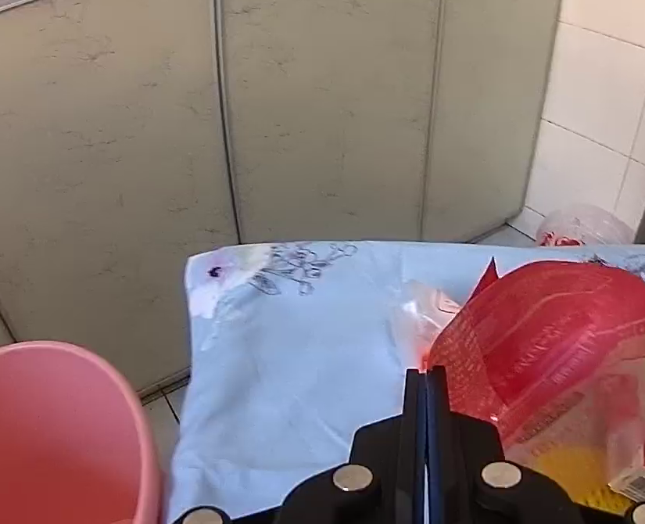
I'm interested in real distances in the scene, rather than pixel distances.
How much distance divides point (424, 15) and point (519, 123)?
16.54 inches

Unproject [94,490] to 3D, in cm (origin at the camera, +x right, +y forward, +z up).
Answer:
(-22.3, 37.8, -20.6)

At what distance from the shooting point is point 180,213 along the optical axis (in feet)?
2.234

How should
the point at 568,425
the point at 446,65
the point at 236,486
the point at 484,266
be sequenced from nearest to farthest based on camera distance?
the point at 568,425 < the point at 236,486 < the point at 484,266 < the point at 446,65

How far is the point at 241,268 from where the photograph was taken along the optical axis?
1.181 feet

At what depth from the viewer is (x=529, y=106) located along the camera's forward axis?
1.004 meters

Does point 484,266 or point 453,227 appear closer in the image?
point 484,266

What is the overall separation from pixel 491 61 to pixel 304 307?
2.496 feet

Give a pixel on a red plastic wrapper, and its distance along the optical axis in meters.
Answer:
(550,337), 0.115 meters

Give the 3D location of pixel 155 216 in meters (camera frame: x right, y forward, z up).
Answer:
(-0.240, 0.659, 0.063)

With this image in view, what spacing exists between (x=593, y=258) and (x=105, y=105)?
22.35 inches

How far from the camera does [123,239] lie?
64.8 cm

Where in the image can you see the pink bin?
[12,500]

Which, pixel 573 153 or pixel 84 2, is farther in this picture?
pixel 573 153

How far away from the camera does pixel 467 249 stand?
0.366 m

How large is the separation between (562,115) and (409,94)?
46.0cm

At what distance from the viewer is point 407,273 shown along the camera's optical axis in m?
0.355

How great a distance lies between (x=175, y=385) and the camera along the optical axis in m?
0.834

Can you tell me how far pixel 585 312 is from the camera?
113 mm
